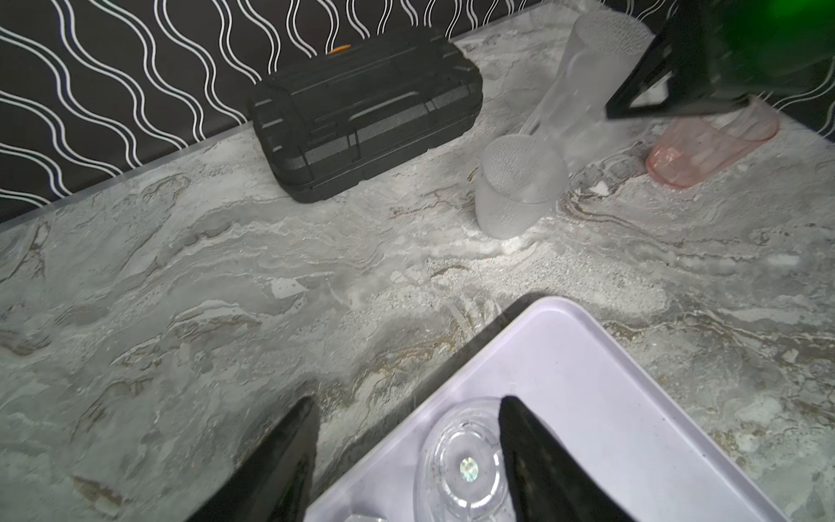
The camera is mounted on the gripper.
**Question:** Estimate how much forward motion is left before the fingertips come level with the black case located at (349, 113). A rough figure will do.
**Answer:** 254 millimetres.

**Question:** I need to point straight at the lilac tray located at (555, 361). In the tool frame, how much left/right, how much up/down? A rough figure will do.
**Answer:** Right 123 millimetres, then down 108 millimetres.

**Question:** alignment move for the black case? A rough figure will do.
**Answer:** Left 62 millimetres, then up 67 millimetres.

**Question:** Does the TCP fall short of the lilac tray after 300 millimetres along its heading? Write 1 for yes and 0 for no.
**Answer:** 0

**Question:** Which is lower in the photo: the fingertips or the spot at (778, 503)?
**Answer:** The spot at (778, 503).

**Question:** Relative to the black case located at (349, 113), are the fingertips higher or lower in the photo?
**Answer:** Lower.

